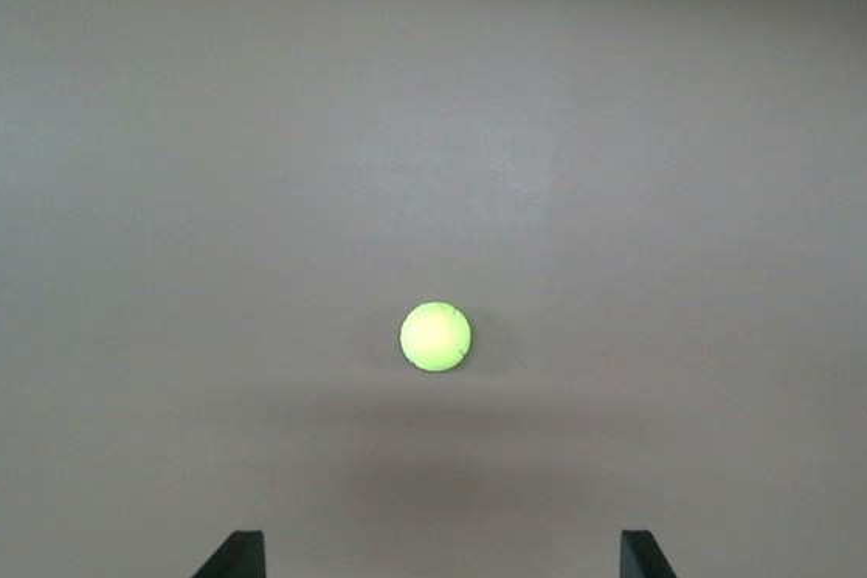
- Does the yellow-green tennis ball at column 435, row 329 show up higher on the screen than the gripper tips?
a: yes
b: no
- a
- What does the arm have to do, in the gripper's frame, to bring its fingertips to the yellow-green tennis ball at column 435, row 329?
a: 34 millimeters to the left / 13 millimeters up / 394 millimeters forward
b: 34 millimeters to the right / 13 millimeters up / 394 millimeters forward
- a
